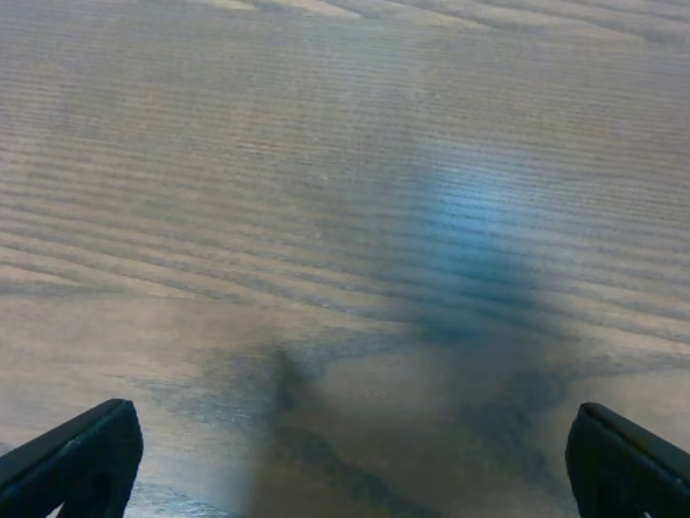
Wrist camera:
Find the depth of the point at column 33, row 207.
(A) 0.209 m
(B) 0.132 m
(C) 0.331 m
A

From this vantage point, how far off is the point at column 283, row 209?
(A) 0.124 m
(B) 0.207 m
B

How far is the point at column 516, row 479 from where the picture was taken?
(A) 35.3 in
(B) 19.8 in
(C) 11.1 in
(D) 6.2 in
D

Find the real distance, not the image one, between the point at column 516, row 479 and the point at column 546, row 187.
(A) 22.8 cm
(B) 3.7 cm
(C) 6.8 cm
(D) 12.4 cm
D

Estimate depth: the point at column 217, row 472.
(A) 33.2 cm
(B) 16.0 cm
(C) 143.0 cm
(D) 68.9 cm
B

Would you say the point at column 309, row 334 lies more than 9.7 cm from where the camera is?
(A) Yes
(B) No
A

